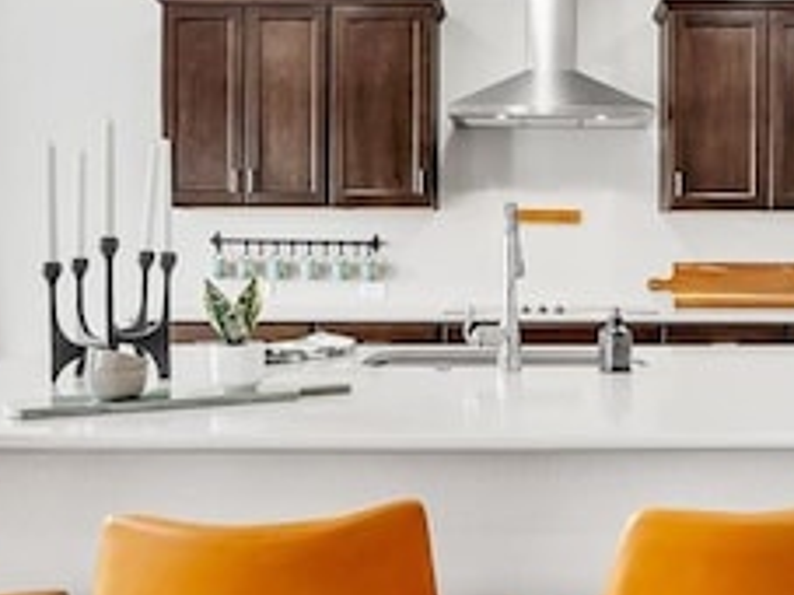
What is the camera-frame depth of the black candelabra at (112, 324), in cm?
216.9
